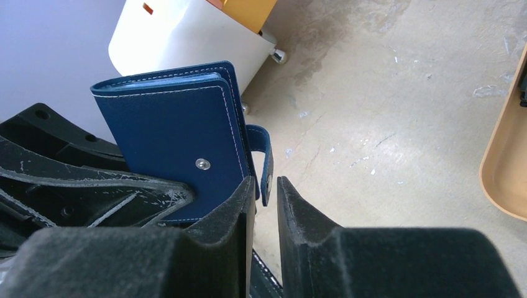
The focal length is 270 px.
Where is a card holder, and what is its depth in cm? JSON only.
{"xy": [187, 141], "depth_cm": 15.2}
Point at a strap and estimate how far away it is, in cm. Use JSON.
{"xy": [258, 136], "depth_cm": 17.3}
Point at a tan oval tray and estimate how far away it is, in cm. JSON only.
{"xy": [504, 164], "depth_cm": 25.9}
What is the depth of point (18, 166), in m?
0.148
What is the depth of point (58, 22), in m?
0.512
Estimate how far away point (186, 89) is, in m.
0.134
